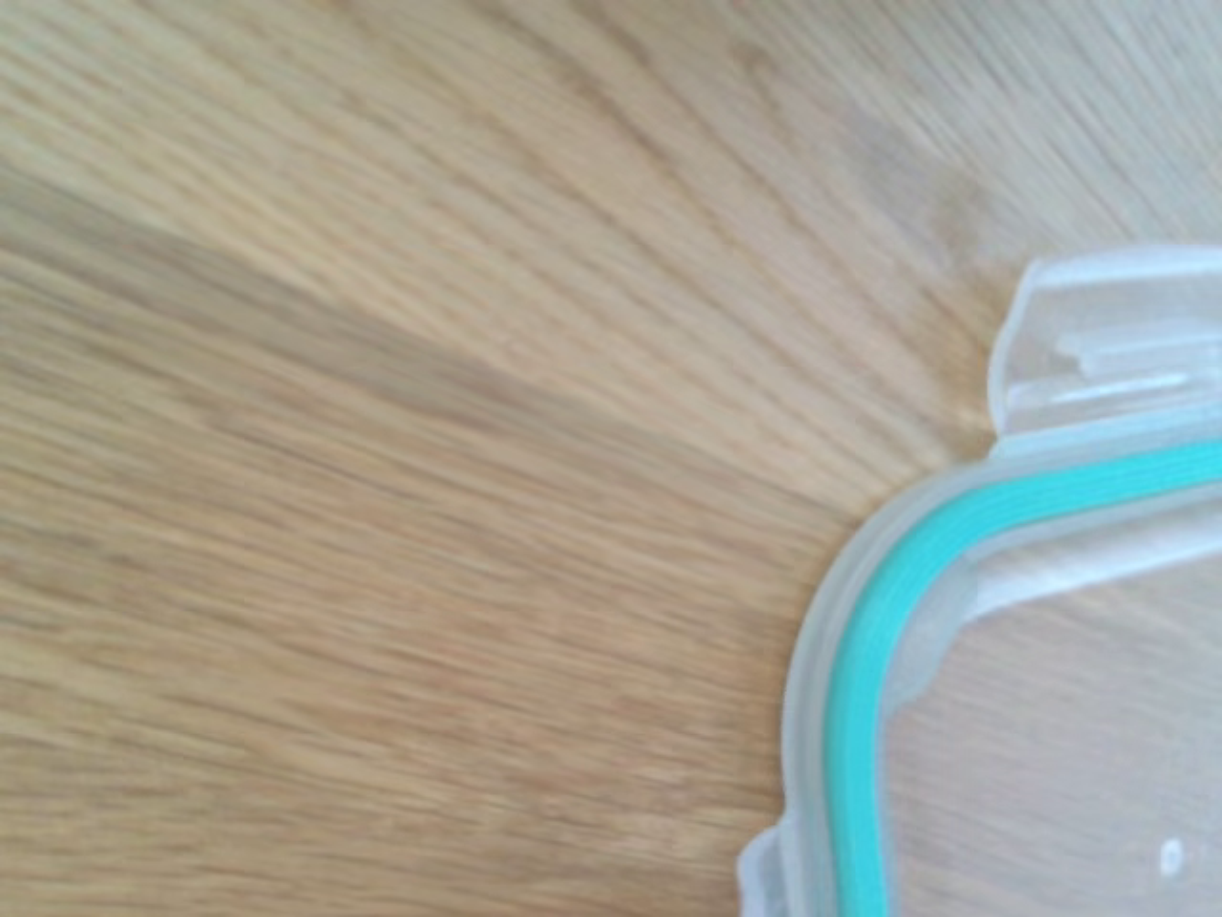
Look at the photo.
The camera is twelve centimetres above the work surface.
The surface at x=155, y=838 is zero centimetres above the work surface.
